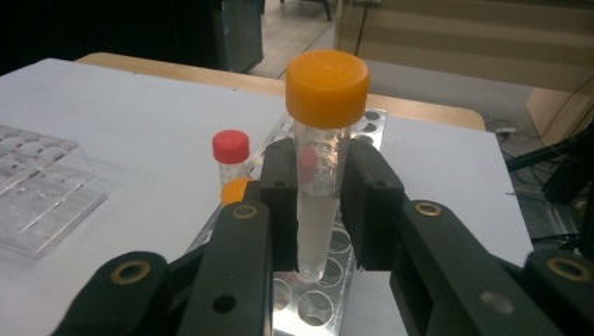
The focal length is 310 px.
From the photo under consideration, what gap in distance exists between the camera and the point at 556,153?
121.3 centimetres

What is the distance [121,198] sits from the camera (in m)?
0.32

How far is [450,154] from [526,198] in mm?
1237

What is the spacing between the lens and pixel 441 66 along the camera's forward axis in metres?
1.43

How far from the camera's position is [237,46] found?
71.25 inches

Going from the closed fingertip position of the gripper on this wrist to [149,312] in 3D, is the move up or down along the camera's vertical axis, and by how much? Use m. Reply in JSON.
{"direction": "down", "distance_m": 0.018}

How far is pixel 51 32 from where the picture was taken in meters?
0.91

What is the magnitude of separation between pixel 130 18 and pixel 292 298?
135.5 centimetres

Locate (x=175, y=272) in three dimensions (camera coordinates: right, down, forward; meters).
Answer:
(-0.026, 0.023, 0.066)

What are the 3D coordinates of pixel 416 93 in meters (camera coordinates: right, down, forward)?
(0.797, -0.496, 2.017)

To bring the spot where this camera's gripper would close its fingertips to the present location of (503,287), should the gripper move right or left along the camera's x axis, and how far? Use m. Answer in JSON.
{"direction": "right", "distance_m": 0.026}

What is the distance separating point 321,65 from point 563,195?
1648 millimetres

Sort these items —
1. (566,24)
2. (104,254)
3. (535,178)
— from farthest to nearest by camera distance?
1. (535,178)
2. (566,24)
3. (104,254)

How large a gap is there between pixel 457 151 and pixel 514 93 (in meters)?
2.15

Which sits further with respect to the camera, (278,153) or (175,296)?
(278,153)

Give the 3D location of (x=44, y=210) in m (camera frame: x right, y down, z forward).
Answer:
(-0.218, 0.037, 0.261)

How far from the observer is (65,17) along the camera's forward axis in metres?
0.94

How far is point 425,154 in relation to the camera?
0.39 meters

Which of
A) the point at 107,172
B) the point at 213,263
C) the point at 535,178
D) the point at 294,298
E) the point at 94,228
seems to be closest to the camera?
the point at 213,263

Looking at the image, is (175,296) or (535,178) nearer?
(175,296)

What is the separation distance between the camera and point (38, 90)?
493mm

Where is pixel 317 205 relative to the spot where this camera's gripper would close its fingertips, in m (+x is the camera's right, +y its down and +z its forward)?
(-0.002, 0.005, -0.018)

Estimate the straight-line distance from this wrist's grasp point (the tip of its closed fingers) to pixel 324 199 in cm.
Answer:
2.0

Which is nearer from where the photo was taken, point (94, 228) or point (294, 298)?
point (294, 298)

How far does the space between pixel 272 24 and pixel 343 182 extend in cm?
339.7

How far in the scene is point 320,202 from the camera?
0.09 meters

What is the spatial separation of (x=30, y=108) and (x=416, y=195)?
1.820 feet
